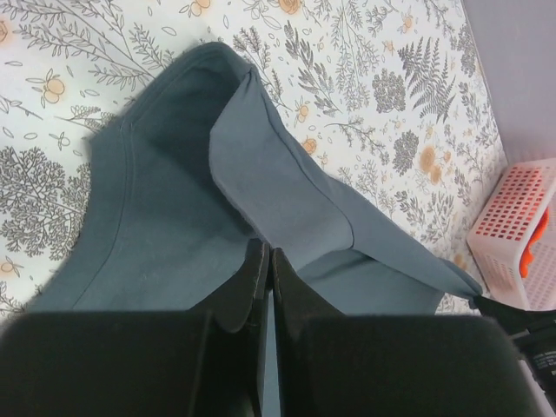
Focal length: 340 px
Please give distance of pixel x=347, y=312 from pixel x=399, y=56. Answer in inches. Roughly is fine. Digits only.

13

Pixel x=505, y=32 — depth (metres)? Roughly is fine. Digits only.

0.50

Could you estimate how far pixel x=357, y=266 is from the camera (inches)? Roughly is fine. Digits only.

18

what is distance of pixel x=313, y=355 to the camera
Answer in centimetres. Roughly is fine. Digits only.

3

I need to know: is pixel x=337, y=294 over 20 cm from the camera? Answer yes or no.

Yes

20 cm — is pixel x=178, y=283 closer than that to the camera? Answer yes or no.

No

